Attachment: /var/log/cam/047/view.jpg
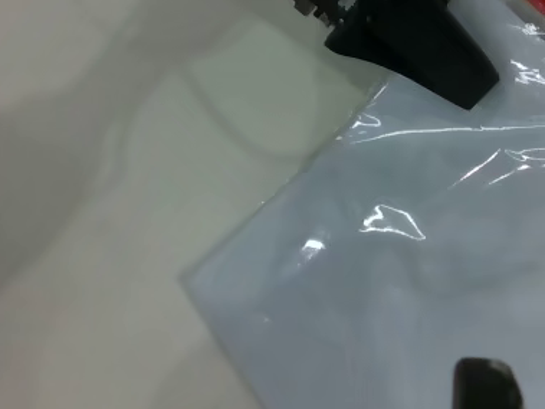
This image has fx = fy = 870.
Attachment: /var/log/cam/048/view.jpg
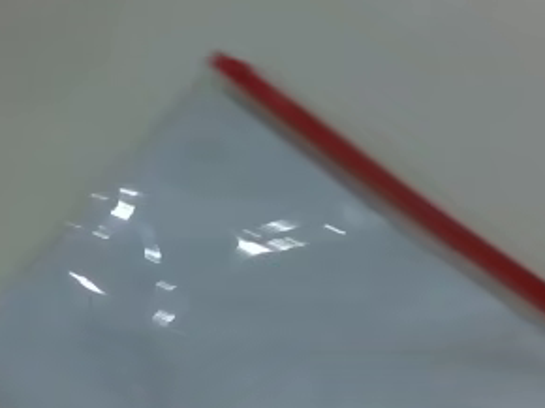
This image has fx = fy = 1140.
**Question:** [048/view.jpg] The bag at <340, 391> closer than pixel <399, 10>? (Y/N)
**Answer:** Y

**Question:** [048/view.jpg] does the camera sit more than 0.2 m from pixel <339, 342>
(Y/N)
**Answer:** Y

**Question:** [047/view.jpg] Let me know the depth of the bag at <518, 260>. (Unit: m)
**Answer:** 0.381 m

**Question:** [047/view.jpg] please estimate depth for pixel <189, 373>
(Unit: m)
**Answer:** 0.434 m

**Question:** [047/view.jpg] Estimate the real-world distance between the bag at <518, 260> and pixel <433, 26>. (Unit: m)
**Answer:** 0.109 m

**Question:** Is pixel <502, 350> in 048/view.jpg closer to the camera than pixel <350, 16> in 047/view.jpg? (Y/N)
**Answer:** N

